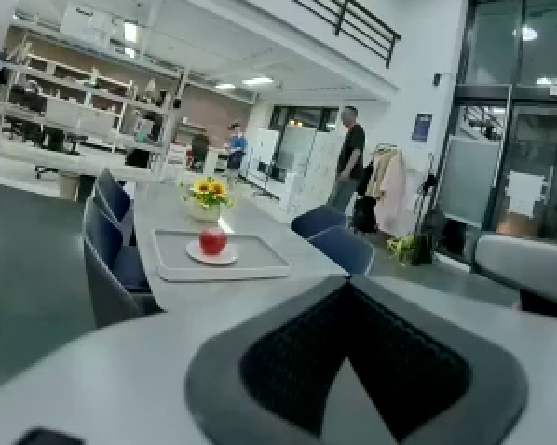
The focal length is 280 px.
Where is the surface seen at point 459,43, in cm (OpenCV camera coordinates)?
(280.5, -274.2, 321.2)

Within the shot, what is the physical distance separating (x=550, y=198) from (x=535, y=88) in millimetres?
1531

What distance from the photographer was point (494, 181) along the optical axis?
9.980 feet

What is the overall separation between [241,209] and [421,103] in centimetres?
371.6

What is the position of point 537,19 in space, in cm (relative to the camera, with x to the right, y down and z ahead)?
(367.7, -275.6, 223.1)

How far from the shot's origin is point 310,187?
525.0 cm

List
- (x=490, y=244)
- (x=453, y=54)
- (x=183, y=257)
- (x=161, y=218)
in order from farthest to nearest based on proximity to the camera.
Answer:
(x=453, y=54) > (x=161, y=218) > (x=183, y=257) > (x=490, y=244)

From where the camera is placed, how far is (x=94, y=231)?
0.77 m

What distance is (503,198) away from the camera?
3022 millimetres

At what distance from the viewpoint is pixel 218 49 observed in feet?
14.74

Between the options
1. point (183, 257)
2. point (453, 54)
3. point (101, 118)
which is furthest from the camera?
point (453, 54)

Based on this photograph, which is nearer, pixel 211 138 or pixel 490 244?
pixel 490 244

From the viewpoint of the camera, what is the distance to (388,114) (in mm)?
4317

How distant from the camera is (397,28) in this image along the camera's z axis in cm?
406.1

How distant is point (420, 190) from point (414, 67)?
2254 mm

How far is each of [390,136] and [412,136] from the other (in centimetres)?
44.6

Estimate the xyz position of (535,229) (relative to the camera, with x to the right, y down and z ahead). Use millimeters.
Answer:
(3127, 296, 2676)

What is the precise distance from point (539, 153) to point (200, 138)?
7562mm

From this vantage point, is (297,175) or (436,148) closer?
(436,148)

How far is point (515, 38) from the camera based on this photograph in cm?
256.7

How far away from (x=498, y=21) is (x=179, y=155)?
6.36 metres

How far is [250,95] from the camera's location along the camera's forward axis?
6.74 metres

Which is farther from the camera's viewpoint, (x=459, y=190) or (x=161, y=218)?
(x=459, y=190)
